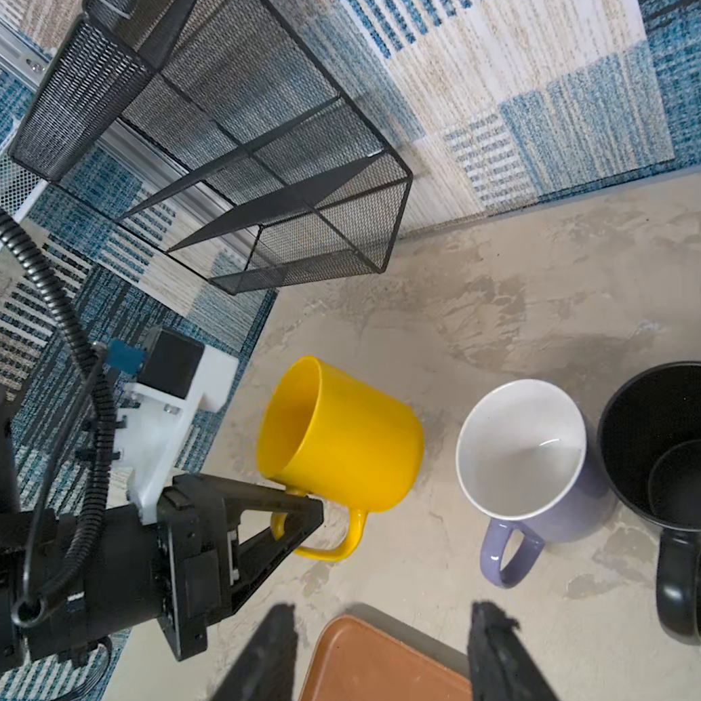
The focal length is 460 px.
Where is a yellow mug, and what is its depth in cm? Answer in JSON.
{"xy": [351, 451], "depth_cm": 28.5}
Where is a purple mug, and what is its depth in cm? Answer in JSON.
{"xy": [527, 457], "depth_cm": 36.6}
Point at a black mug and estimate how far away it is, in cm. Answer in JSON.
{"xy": [693, 457], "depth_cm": 29.7}
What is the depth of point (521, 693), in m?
0.068
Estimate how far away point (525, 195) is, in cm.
51.5
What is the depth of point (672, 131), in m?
0.401
